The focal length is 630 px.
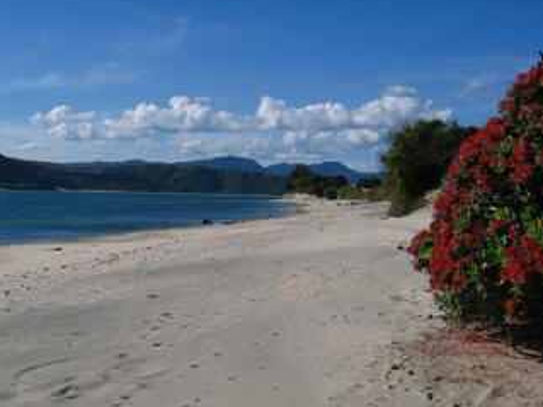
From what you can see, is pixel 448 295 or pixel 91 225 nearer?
pixel 448 295

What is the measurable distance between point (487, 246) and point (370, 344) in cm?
196

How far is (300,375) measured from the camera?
6.79m

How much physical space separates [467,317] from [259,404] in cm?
250

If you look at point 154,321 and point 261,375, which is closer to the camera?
point 261,375

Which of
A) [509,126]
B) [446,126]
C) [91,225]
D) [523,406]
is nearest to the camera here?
[523,406]

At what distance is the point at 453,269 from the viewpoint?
6503 mm

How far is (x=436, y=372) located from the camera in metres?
6.44

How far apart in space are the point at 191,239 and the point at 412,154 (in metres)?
15.8

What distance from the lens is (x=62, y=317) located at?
9888mm

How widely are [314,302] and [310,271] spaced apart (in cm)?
287

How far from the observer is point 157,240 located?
91.6ft

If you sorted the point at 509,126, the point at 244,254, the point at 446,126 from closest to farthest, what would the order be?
the point at 509,126 < the point at 244,254 < the point at 446,126

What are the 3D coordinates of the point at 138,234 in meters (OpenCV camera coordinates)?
(-7.73, 1.79, 35.90)

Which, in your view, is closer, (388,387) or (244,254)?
(388,387)

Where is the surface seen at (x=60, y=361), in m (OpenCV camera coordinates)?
(-2.63, 1.98, 7.55)

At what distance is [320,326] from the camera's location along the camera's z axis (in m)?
8.74

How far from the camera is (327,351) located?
7.53 meters

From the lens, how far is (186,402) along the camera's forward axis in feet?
20.1

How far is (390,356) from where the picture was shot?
7032 millimetres

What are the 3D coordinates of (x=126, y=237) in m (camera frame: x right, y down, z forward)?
(-7.77, 1.84, 33.10)

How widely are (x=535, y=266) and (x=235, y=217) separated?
6476 cm

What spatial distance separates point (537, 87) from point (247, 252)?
462 inches
